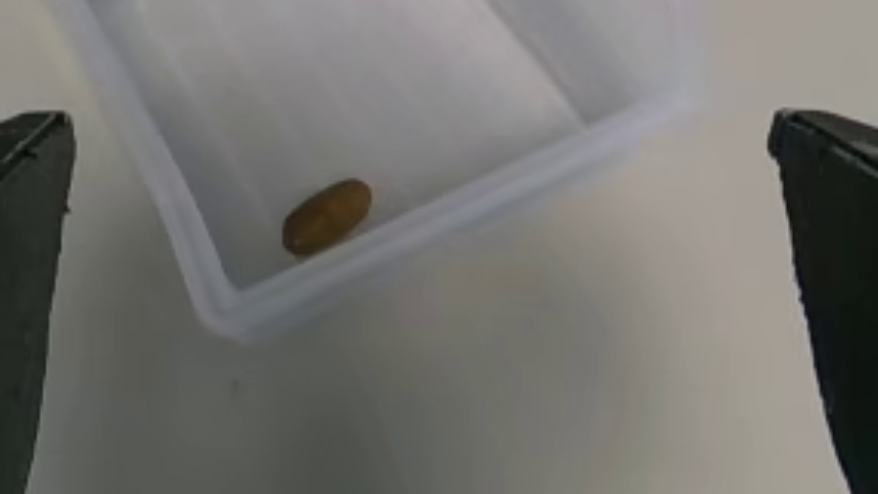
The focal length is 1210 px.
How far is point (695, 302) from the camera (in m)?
0.229
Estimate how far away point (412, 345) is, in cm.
22.5
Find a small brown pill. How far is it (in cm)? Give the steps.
Location: (333, 210)
Edge pixels: (283, 246), (370, 188)
Size in the image = √((370 − 283)² + (246 − 188)²) = 105 px
Actual size ≈ 2.0 cm
Depth = focal length × actual size / size in the image = 1210 × 2.0 / 105 = 23.0 cm
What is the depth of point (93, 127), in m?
0.258
